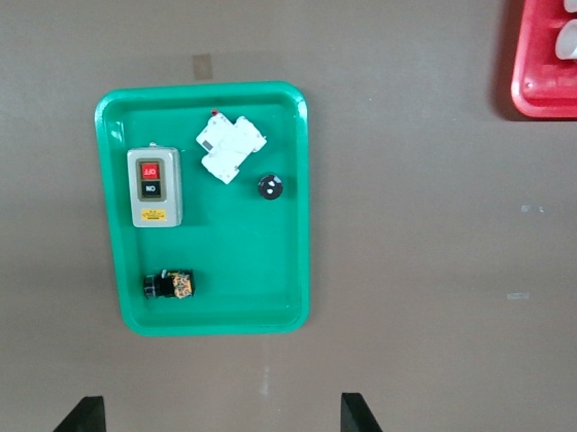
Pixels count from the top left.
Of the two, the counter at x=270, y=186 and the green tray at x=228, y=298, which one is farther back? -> The green tray
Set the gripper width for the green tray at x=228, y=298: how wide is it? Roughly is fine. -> 10 inches
